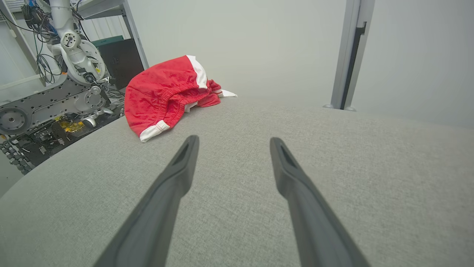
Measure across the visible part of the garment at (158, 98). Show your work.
Physical size ≈ 20.7 cm
Opposite edges: (125, 115), (206, 75)
Size in pixels = √((206 - 125)² + (115 - 75)²) = 90 px
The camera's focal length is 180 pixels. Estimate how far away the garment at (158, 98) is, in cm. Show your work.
Depth = focal length · physical size / size in pixels = 180 · 20.7 / 90 = 41.4 cm
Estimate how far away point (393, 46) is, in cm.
47.5
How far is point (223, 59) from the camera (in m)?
0.785
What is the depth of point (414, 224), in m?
0.157
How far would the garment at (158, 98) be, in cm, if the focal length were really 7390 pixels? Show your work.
Depth = focal length · physical size / size in pixels = 7390 · 20.7 / 90 = 1699.7 cm
